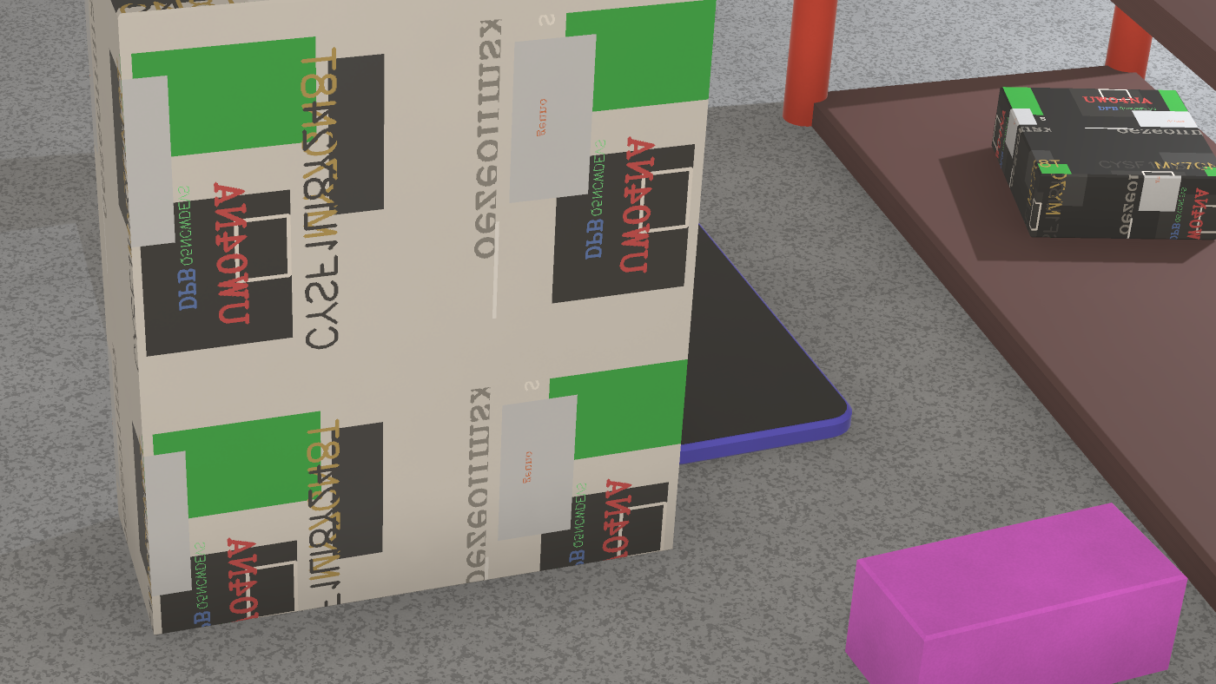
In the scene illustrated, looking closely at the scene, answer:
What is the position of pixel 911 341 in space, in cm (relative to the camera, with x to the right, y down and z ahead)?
(11.3, 0.0, 91.2)

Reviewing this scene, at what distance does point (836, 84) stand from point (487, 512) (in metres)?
0.404

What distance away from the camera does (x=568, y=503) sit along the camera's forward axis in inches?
30.23

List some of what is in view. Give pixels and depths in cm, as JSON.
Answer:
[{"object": "block", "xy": [1019, 606], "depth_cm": 71.5}]

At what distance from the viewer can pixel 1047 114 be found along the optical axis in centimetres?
99.3

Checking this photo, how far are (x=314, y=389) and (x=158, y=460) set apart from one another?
0.162 ft

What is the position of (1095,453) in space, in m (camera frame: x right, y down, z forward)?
(0.168, 0.039, 0.845)

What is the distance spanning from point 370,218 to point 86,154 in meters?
0.350

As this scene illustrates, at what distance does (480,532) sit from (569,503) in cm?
2.9

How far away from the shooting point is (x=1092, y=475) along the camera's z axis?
0.842 meters

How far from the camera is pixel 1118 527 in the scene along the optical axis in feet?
2.467

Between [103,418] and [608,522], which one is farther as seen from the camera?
[103,418]

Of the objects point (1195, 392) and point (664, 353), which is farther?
point (1195, 392)

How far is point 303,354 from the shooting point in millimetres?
707

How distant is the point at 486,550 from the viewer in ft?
2.516

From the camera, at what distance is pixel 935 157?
1.017m

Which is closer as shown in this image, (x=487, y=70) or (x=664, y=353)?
(x=487, y=70)

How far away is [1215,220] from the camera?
96.2 centimetres
